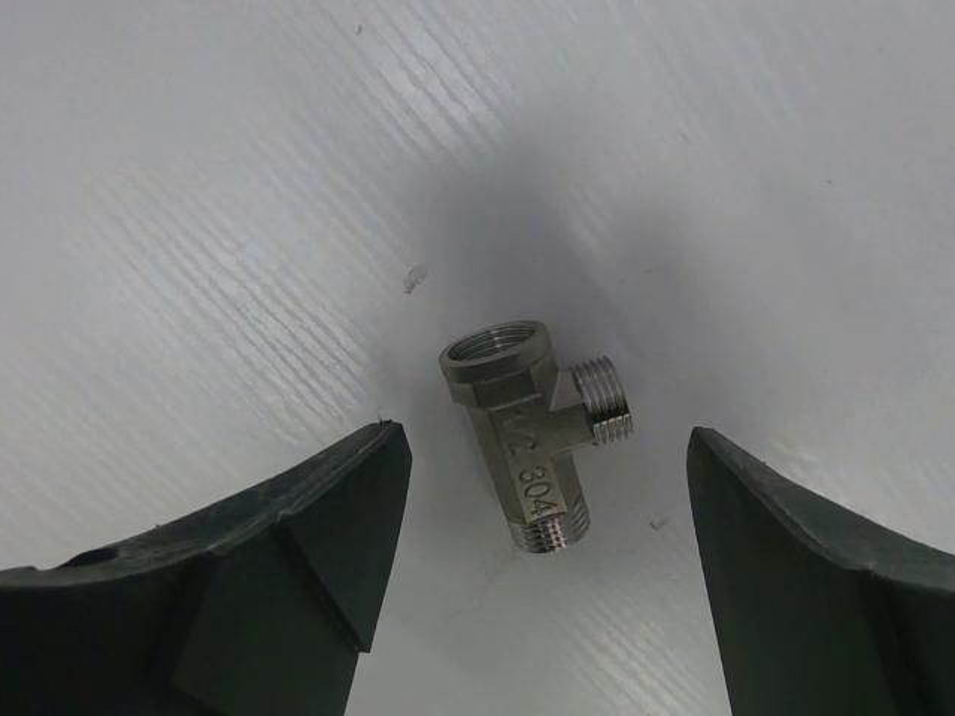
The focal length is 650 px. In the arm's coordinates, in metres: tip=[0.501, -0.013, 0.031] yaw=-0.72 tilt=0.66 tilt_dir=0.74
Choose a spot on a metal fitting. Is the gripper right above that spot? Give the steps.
Metal fitting: pixel (545, 409)
Going straight down, the gripper lands at: (544, 436)
Offset right in the image ~ 0.000 m
Offset up in the image ~ 0.008 m
Image right, in the arm's axes = (cos(yaw), sin(yaw)) = (cos(-0.72), sin(-0.72)) = (0.752, -0.659)
Image up, in the arm's axes = (-sin(yaw), cos(yaw)) = (0.659, 0.752)
Move = offset right * image right + offset up * image up = 0.000 * (0.752, -0.659) + 0.008 * (0.659, 0.752) = (0.005, 0.006) m
Goal = tip + move = (0.501, -0.013) + (0.005, 0.006) = (0.506, -0.007) m
Length of the move = sqrt(0.005**2 + 0.006**2) = 0.008 m
Lined up (within 0.02 m)? 0.008 < 0.02, so yes
